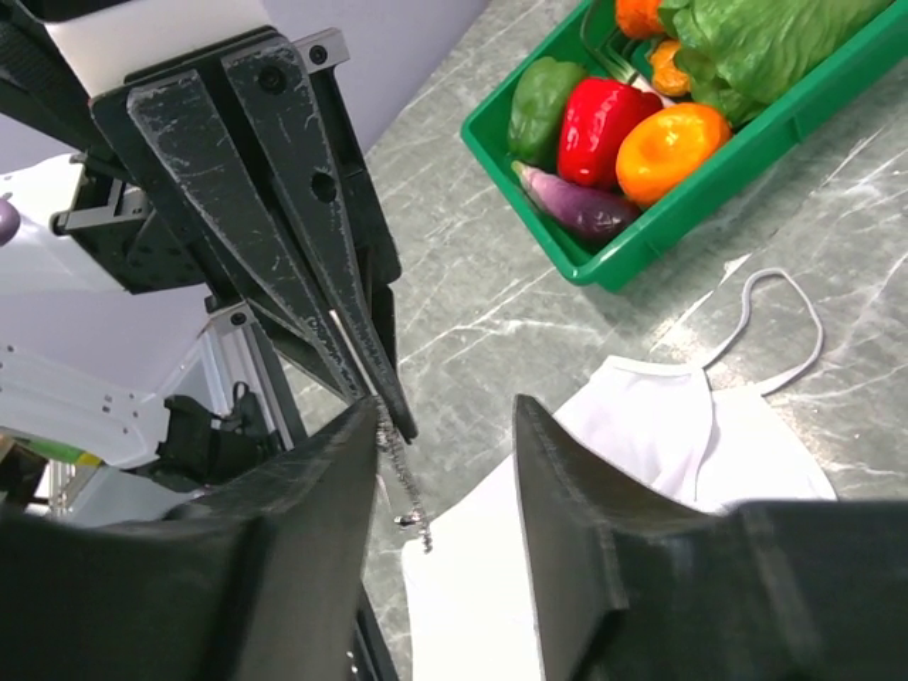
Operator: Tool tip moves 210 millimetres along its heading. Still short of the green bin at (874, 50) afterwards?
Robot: Yes
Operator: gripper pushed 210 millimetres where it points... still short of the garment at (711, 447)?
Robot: No
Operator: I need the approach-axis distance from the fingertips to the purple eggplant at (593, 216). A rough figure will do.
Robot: 276 millimetres
